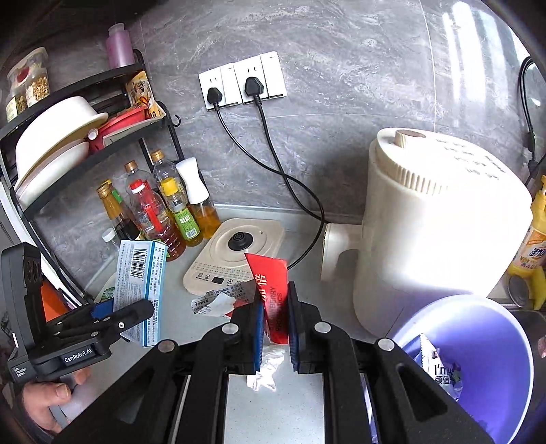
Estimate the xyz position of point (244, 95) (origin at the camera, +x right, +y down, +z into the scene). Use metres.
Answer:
(-0.054, -0.258, 0.326)

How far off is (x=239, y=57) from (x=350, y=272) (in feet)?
1.50

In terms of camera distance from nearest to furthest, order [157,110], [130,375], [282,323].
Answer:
[130,375] → [282,323] → [157,110]

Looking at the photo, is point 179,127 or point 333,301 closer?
point 333,301

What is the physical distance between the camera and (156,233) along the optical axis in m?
0.45

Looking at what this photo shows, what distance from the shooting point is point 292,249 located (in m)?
0.45

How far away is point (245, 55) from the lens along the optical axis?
27.5 centimetres

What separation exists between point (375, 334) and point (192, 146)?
0.55 meters

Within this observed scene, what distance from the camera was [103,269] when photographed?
1.438ft

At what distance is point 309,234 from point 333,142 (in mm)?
209

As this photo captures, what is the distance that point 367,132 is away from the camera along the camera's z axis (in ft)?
0.99

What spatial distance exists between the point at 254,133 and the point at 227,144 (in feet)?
0.25

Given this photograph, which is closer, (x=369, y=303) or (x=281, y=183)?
(x=369, y=303)

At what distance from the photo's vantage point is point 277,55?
259mm

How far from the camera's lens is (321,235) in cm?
46.2

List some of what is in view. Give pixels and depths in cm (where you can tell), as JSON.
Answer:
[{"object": "black rack", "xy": [67, 177]}, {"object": "purple bin", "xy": [505, 341]}, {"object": "red wrapper", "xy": [273, 290], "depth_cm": 10.0}, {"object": "cream appliance", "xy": [436, 218], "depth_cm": 12.2}, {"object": "crumpled white plastic scrap", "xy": [266, 372], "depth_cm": 25.7}]

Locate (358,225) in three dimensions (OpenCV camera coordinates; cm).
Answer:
(12.0, -1.2, 27.8)

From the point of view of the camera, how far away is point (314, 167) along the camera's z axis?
1.274ft
